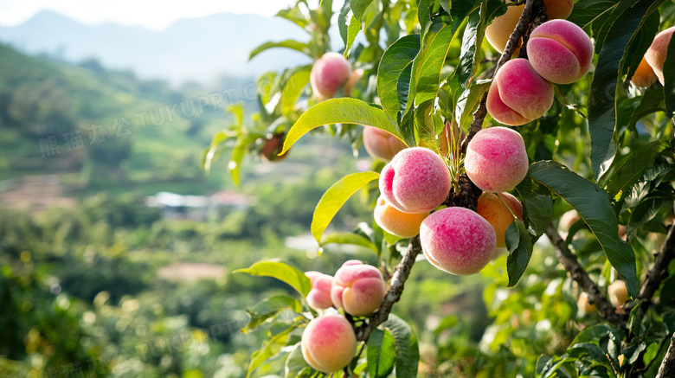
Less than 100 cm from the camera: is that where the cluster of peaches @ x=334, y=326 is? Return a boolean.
true

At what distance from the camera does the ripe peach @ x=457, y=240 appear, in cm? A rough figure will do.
46 cm

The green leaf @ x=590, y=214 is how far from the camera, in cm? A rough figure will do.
46 cm

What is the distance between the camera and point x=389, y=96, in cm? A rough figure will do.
50 cm

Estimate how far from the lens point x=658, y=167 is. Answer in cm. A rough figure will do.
52 cm

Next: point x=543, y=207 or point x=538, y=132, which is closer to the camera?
point x=543, y=207

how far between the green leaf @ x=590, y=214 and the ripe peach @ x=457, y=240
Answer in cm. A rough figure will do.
11 cm

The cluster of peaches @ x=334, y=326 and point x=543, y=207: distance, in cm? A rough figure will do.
27 cm

